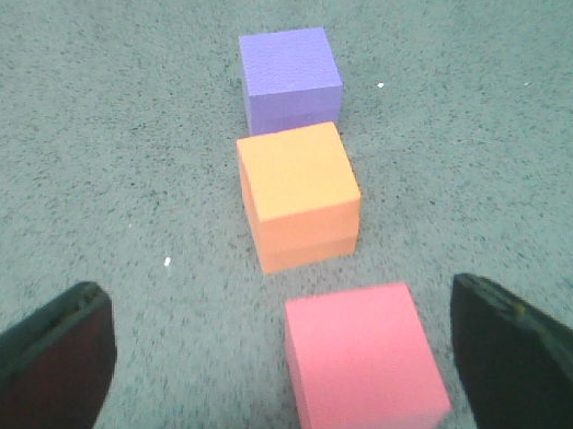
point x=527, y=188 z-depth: 0.367m
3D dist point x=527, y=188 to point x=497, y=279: 0.078m
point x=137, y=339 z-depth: 0.306m
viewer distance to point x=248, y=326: 0.310m
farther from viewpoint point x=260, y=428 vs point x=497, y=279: point x=497, y=279
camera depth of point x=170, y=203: 0.360m
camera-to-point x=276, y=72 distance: 0.346m
